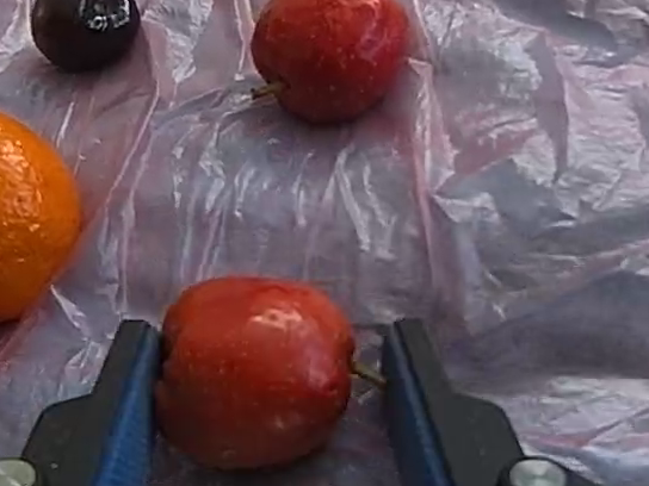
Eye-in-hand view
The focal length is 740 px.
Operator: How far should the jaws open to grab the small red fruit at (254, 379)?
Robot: 28 millimeters, roughly.
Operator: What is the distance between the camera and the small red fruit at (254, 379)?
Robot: The small red fruit at (254, 379) sits about 101 millimeters away.
